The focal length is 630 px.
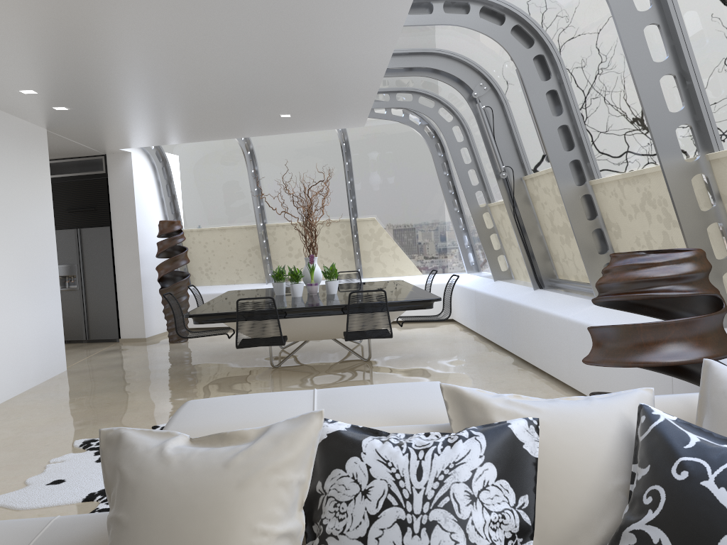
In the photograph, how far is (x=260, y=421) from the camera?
74.0 inches

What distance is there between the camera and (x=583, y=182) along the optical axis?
17.1 feet

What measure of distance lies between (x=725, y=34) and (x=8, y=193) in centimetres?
640

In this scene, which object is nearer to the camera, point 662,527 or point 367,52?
point 662,527

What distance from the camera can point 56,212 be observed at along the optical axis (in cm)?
984

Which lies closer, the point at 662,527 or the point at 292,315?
the point at 662,527

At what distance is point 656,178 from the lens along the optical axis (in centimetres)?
413

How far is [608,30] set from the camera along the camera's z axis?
4.20 metres

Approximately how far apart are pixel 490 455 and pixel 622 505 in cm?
34

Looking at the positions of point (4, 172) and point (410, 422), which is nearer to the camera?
point (410, 422)

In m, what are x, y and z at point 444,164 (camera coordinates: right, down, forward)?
(1.25, -1.67, 9.75)

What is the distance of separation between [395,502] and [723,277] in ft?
10.8

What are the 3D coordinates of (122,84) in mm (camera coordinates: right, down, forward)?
(-2192, -1707, 5724)

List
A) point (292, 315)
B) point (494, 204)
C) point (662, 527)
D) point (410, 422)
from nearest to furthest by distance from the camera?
point (662, 527) → point (410, 422) → point (292, 315) → point (494, 204)

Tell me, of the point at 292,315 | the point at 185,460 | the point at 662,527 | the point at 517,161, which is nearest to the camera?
the point at 662,527

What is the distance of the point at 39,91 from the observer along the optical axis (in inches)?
227

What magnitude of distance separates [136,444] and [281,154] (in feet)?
29.1

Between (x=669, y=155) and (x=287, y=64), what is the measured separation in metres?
3.19

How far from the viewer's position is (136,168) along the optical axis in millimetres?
9681

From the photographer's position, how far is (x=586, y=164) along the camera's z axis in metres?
5.12

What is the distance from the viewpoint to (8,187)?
6473 millimetres

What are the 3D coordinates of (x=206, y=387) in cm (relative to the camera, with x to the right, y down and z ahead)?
(-156, 114, 625)

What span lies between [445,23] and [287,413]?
3975 mm
